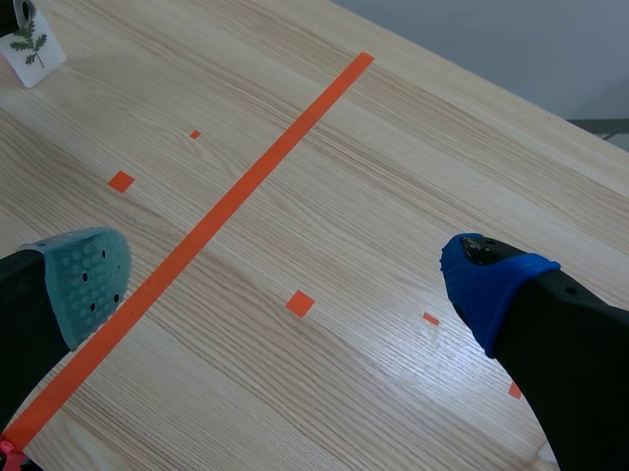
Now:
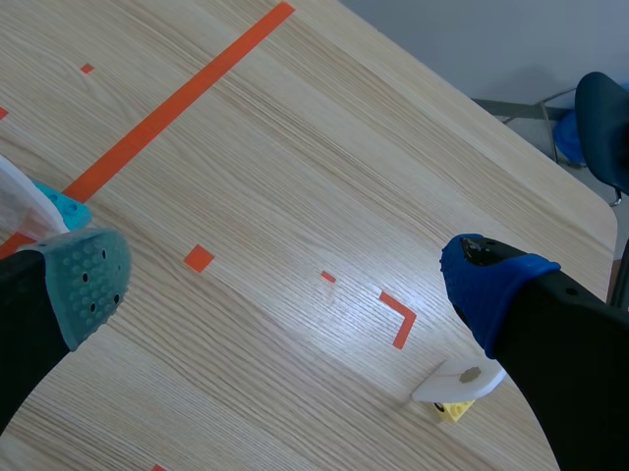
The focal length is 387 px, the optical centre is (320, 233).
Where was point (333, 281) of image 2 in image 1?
[436, 323]
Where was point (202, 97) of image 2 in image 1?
[295, 149]
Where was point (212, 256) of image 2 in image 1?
[313, 301]
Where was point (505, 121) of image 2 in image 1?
[606, 138]
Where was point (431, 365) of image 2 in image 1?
hidden
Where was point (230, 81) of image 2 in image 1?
[319, 132]
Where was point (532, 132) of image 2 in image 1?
out of view
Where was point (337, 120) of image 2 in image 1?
[426, 157]
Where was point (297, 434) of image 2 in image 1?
out of view
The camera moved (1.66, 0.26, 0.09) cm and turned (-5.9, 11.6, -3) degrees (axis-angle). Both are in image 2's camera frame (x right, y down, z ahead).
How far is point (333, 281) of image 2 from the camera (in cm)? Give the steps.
Match in image 1: (436, 323)
Lens distortion: small
Without the rotation = (436, 323) rotated by (5.9, -11.6, 3) degrees = (350, 283)
Disparity in x = 350 − 333 = 17 px
Pixels from centre = 350 − 320 = 30 px
Depth = (focal length × move right − pixels from centre × move ahead) / disparity = (387 × 1.66 − 30 × 0.09) / 17 = (642.42 − 2.7) / 17 = 639.72 / 17 = 37.6 cm
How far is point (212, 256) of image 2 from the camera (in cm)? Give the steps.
Match in image 1: (313, 301)
Lens distortion: small
Without the rotation = (313, 301) rotated by (5.9, -11.6, 3) degrees = (231, 259)
Disparity in x = 231 − 212 = 19 px
Pixels from centre = 231 − 320 = -89 px
Depth = (focal length × move right − pixels from centre × move ahead) / disparity = (387 × 1.66 − (-89) × 0.09) / 19 = (642.42 − (-8.01)) / 19 = 650.43 / 19 = 34.2 cm
